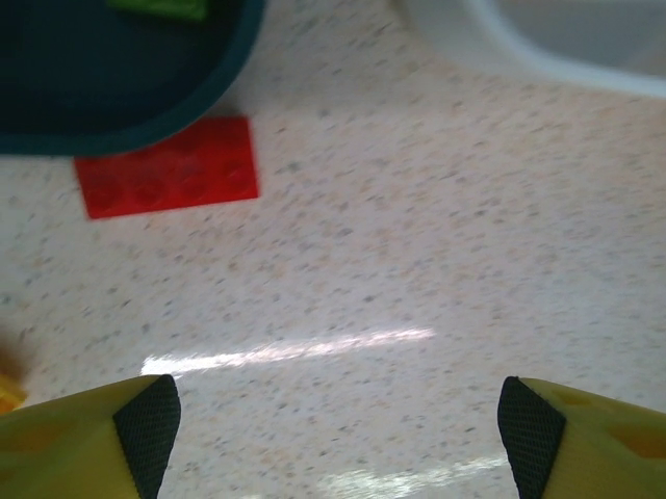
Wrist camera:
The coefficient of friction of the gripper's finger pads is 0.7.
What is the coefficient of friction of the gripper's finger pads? 0.7
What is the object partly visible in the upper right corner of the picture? A white container
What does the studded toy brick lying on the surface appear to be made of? The toy brick appears to be made of plastic.
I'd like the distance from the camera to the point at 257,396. 20.1 centimetres
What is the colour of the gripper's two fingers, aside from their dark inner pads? The gripper's fingers are yellow.
